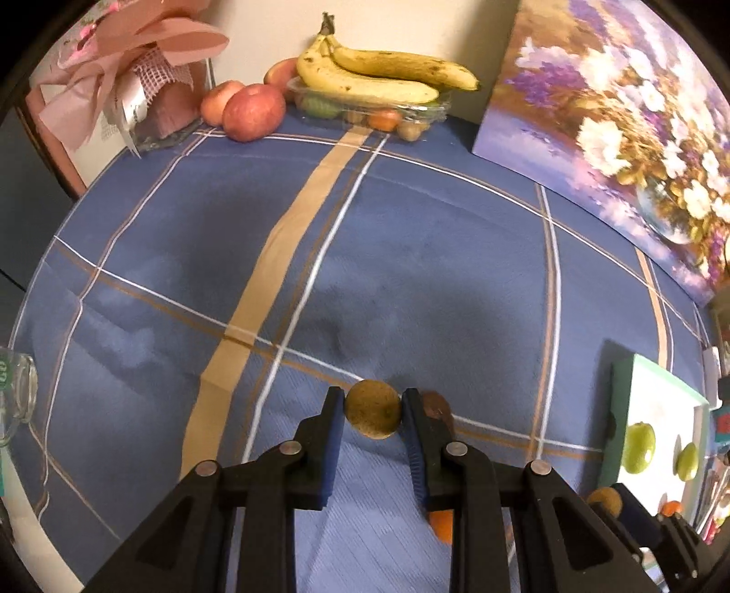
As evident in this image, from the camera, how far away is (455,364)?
0.185 metres

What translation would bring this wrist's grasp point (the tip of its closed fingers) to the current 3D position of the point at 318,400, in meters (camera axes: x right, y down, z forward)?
(-0.032, 0.016, 0.039)

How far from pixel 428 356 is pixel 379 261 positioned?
0.260ft

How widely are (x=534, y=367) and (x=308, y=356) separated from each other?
0.554ft

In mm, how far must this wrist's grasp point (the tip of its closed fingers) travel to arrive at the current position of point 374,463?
61

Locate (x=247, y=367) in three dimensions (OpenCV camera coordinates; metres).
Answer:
(-0.081, 0.031, 0.172)

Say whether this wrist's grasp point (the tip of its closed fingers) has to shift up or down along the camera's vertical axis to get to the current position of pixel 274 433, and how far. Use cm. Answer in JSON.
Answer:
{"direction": "down", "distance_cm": 3.6}

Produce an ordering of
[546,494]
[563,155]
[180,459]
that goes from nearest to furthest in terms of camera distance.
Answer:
[546,494] → [180,459] → [563,155]

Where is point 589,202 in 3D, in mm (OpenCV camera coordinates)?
(293, -157, 262)

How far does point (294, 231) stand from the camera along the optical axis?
0.693 feet

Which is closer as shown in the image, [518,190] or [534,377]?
[534,377]

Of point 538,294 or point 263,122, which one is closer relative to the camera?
point 538,294

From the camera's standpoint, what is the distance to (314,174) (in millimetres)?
237

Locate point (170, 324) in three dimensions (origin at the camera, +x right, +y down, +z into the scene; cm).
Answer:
(-15.3, 0.3, 17.6)

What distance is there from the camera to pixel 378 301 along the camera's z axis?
0.643ft

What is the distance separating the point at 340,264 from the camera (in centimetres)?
20.4

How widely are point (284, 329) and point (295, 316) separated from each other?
0.038 feet

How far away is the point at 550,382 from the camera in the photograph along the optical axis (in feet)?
0.609

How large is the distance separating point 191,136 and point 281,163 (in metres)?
0.186

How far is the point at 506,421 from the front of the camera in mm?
174

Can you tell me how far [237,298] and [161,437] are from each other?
12.0 centimetres

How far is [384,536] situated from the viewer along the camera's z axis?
0.140 m

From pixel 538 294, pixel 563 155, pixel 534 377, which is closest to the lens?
pixel 534 377

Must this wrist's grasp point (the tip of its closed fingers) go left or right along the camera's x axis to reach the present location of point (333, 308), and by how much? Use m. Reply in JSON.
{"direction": "left", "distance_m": 0.024}

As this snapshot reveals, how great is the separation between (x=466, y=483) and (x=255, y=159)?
32.1cm

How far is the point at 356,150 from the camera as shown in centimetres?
25.8
